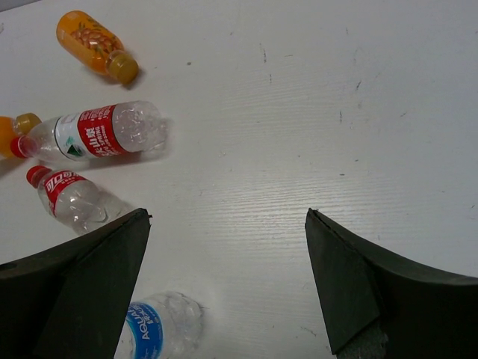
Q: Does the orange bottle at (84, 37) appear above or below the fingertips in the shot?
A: above
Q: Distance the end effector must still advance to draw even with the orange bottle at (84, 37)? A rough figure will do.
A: 33cm
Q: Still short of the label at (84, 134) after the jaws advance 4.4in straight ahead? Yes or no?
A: yes
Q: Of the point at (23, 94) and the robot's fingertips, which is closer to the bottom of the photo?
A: the robot's fingertips
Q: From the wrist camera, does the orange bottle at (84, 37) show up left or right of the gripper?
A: left
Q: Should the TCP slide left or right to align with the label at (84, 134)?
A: left
